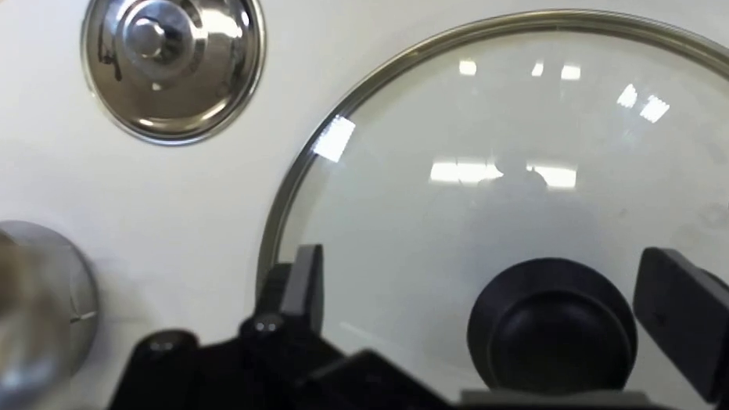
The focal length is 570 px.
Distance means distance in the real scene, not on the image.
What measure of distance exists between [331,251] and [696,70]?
0.559 ft

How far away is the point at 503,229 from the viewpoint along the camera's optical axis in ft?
0.818

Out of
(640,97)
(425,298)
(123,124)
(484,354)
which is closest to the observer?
(484,354)

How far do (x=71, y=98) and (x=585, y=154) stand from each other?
0.807ft

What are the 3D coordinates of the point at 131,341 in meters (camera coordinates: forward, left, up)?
(0.294, 0.119, -0.070)

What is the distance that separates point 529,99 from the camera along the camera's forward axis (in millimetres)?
242

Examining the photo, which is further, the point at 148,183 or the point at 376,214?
the point at 148,183

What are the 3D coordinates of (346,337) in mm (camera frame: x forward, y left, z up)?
(269, 9, -62)

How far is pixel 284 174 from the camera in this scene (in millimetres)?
269

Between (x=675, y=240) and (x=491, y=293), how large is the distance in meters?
0.086

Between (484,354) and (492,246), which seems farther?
(492,246)

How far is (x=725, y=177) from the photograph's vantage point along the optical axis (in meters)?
0.229

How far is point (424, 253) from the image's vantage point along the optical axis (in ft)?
0.845

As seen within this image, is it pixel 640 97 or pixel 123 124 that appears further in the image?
pixel 123 124

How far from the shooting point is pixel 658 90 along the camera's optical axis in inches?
9.11

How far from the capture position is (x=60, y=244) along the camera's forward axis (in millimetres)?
286

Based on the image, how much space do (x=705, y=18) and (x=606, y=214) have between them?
86mm

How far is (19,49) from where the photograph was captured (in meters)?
0.292

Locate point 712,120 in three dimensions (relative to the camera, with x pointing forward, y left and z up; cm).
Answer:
(22.8, -13.9, 3.4)

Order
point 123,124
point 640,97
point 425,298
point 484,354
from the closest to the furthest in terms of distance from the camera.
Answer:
point 484,354 < point 640,97 < point 425,298 < point 123,124

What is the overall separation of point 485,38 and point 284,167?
10.7 cm

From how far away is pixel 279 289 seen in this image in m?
0.136

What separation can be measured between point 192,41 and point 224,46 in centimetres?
1.5
